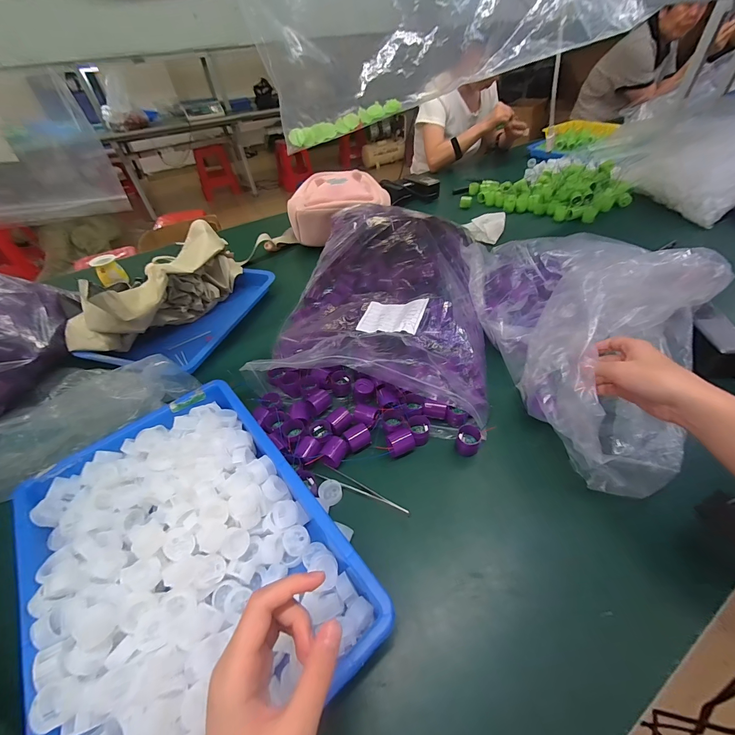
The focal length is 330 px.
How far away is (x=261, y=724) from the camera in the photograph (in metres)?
0.183

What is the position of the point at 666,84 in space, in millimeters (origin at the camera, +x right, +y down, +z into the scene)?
(1467, -1388, 1616)

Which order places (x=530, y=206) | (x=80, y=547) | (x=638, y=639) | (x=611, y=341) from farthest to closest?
(x=530, y=206) → (x=611, y=341) → (x=80, y=547) → (x=638, y=639)

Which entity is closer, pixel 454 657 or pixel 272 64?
pixel 272 64

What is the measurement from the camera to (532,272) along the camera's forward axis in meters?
0.506

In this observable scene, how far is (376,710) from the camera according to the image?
267 millimetres

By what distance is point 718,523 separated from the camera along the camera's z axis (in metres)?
0.302

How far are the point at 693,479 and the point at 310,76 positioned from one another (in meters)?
0.547

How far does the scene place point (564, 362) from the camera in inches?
14.76

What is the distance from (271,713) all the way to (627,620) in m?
0.311

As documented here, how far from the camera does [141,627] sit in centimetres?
27.7

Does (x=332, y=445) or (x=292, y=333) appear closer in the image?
(x=332, y=445)

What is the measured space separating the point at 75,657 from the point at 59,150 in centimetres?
60.8

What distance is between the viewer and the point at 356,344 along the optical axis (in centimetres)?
42.9

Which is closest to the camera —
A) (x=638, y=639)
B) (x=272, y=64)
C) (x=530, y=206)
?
(x=272, y=64)

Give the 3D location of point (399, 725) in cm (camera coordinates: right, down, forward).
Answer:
(2.6, 28.4, 26.2)

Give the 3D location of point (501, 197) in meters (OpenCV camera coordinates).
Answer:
(0.394, -0.502, 0.974)

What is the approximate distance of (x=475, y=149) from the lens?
1.383 metres

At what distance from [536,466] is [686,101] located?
1509mm

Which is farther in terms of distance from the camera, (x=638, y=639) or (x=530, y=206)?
(x=530, y=206)

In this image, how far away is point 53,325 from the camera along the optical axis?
1.942 ft

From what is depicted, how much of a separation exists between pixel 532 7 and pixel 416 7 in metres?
0.121

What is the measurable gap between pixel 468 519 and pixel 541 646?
0.388ft
